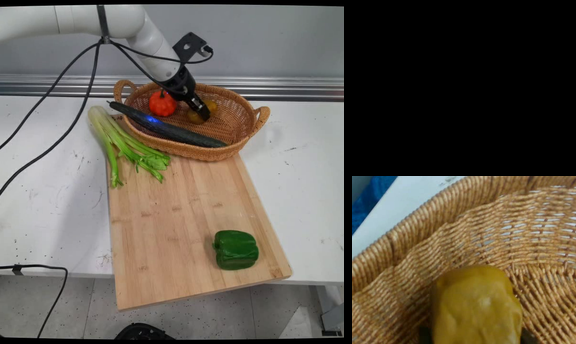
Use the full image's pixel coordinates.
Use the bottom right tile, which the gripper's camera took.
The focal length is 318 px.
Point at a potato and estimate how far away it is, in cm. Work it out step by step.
Position in the image: (477, 325)
Opposite edges: (432, 330), (522, 328)
Apparent size = sqrt((522 - 432)^2 + (330 - 328)^2) = 90 px
Real size: about 4.3 cm
Depth = focal length * real size / apparent size = 318 * 4.3 / 90 = 15.2 cm
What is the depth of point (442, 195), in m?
0.186
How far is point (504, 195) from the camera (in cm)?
20.8
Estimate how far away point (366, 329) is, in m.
0.204
